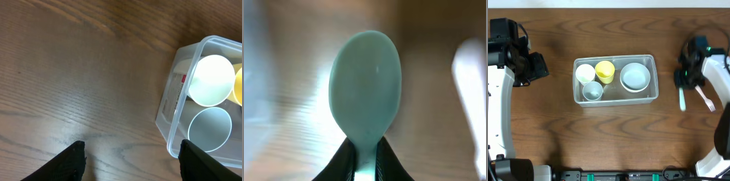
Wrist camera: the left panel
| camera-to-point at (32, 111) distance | 30.3 cm |
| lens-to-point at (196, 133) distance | 27.9 cm |
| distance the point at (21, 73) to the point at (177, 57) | 27.9 cm |
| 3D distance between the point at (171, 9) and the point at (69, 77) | 22.2 cm |
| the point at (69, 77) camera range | 29.9 cm |
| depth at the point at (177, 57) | 30.6 cm |
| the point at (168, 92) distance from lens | 30.1 cm |
